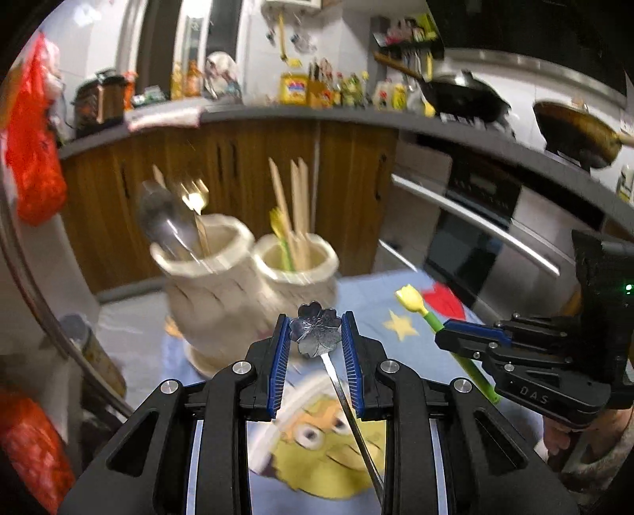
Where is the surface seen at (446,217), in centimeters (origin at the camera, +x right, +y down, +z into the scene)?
(32.3, -11.0, 54.5)

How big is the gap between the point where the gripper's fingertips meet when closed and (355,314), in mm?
209

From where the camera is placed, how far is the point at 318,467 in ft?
0.535

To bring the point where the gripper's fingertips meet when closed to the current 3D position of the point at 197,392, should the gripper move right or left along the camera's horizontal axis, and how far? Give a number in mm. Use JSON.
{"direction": "left", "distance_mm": 42}

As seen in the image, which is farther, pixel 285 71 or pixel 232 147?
pixel 285 71

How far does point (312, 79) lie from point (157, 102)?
3.023 feet

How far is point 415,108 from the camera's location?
105.0cm

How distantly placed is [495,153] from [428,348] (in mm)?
396

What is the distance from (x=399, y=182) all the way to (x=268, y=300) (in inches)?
20.89

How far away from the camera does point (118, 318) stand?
843 mm

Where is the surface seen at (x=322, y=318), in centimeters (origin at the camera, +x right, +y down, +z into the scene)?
(0.2, 3.0, 12.7)

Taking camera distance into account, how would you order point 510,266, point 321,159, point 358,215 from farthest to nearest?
point 321,159
point 358,215
point 510,266

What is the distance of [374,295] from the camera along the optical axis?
14.32 inches

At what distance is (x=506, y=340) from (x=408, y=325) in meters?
0.187

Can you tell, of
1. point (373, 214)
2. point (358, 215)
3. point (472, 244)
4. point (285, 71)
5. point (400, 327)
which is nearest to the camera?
point (400, 327)

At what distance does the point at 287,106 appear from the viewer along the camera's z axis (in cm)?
84.3

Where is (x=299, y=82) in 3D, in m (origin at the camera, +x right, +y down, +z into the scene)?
(-0.102, -1.012, 1.110)

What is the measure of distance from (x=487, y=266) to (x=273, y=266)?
488 mm

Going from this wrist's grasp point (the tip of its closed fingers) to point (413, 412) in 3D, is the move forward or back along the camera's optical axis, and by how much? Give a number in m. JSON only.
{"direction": "back", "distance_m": 0.076}

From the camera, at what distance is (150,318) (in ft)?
2.907

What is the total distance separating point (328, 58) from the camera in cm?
111.0

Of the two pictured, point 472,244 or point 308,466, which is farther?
point 472,244

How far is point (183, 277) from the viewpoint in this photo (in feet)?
0.507

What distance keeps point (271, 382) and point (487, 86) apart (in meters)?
0.931

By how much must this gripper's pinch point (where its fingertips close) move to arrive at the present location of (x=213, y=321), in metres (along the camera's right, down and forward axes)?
(-0.082, 0.013, 0.046)

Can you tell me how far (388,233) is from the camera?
2.506ft

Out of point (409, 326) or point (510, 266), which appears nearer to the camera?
point (409, 326)
